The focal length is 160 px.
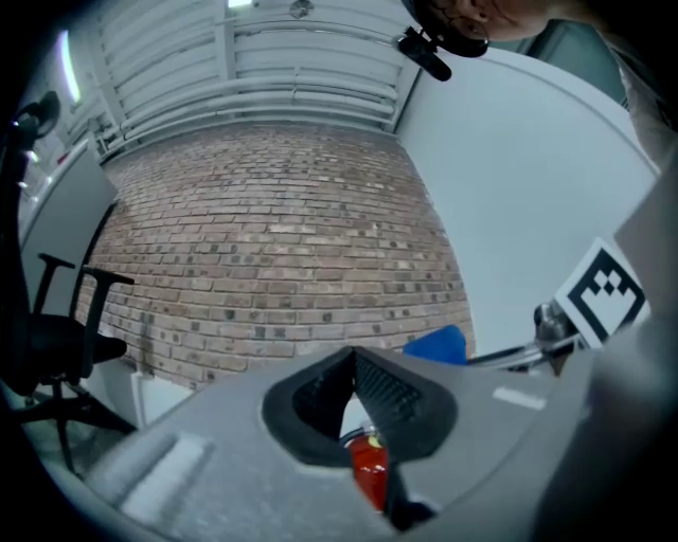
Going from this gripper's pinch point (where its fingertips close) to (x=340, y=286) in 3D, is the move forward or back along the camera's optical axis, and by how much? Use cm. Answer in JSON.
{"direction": "forward", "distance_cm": 53.5}

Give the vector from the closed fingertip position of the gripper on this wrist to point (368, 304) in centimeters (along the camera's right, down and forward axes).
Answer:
(8.6, 9.0, 53.0)

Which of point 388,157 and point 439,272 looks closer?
point 439,272

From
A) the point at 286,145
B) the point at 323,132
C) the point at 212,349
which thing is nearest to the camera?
the point at 212,349

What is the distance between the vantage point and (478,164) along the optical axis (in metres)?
0.64

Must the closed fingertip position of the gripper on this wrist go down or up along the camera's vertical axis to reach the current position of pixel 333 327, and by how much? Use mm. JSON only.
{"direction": "down", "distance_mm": 165}

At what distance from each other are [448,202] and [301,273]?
1005 mm

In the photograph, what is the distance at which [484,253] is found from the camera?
672 mm

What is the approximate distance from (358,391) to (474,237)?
0.98 metres

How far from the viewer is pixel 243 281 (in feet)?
1.86

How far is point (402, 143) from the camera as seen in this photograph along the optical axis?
135.1 centimetres

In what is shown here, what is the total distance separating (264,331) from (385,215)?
2.676ft

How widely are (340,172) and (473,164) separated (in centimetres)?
81.3

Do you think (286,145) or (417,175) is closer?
(286,145)

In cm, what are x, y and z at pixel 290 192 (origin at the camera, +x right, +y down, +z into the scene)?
(-29.3, -41.9, 79.2)

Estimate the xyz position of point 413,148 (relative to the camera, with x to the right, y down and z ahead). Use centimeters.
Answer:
(62.6, -110.6, 119.1)

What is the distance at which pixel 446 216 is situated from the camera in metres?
0.93

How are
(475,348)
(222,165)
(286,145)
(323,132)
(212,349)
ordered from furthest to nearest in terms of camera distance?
(323,132), (286,145), (222,165), (475,348), (212,349)

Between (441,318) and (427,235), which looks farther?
(427,235)

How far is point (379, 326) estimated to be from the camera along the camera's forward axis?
24.12 inches

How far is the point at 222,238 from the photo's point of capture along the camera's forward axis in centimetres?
61.3

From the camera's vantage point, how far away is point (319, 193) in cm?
82.7

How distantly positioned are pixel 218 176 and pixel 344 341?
3.794 ft

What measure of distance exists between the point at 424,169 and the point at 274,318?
4.736 ft

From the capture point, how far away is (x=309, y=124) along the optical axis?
1.20 m

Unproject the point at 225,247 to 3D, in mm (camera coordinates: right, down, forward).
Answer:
(-524, -97, 601)

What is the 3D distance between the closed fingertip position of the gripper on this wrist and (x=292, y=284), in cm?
54.1
